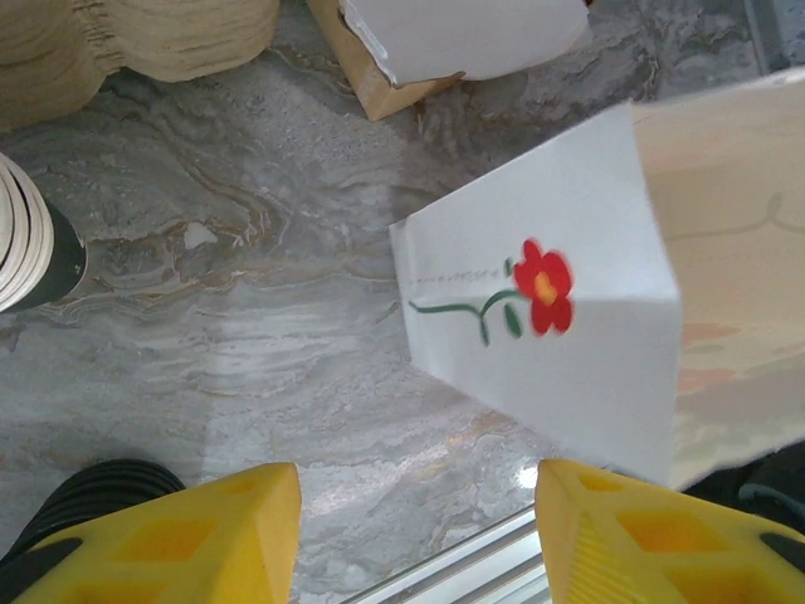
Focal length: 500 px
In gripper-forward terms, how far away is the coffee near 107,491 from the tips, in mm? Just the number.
126
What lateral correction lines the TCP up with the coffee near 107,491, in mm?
left: 168
